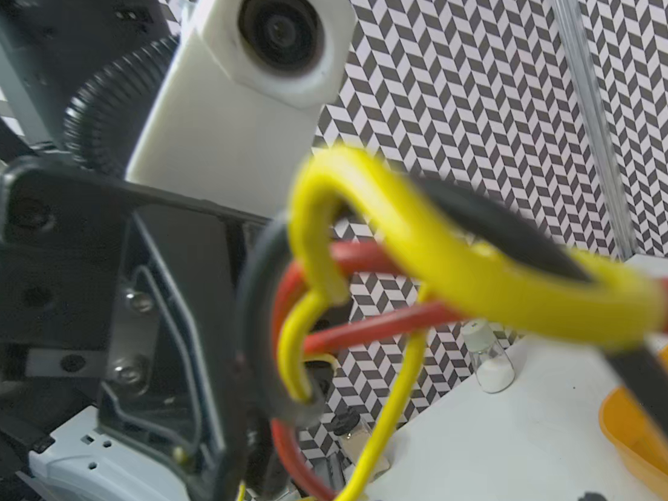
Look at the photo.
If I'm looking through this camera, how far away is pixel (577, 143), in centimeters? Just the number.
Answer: 73.9
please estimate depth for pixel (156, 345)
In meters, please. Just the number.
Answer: 0.137
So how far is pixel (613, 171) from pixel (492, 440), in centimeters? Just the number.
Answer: 56.9
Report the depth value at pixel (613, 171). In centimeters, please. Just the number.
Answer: 72.7
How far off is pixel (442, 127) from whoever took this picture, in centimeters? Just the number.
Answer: 72.0
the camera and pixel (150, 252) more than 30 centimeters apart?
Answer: No
